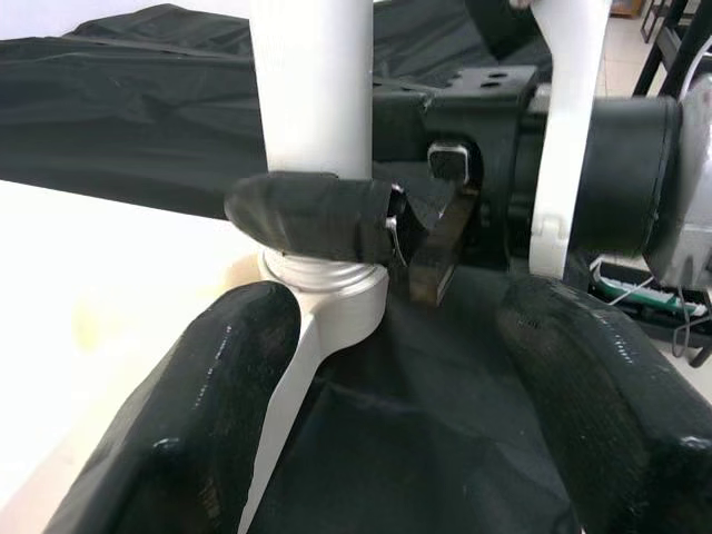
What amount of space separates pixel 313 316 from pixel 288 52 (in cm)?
9.0

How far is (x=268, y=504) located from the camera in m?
0.164

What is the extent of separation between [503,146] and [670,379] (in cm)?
7.1

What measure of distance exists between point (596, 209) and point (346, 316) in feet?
0.331

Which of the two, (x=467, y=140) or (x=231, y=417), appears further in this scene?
(x=467, y=140)

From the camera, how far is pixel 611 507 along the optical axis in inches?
2.43

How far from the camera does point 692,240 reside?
10.2 centimetres

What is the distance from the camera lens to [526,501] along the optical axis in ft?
0.536

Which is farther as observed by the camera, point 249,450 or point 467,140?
point 467,140

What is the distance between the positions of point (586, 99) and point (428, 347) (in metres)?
0.142

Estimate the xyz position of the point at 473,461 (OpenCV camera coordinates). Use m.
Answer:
(0.045, 0.075, 0.176)

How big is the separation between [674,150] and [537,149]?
3.1 centimetres

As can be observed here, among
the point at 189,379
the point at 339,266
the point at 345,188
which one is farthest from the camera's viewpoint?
the point at 339,266

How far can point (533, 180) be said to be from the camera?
11.2 cm

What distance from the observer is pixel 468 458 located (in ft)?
0.579

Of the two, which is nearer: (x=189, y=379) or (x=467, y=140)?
(x=189, y=379)

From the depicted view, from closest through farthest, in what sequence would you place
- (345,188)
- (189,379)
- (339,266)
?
(189,379), (345,188), (339,266)

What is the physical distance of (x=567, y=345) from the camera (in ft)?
0.234

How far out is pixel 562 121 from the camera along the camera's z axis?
10.0 cm

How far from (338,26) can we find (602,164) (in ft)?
0.249

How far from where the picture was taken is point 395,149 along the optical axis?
0.142 m

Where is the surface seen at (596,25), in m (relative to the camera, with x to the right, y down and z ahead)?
(0.049, -0.050, 0.090)

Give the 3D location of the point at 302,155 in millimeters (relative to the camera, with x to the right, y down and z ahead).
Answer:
(-17, -34, 133)
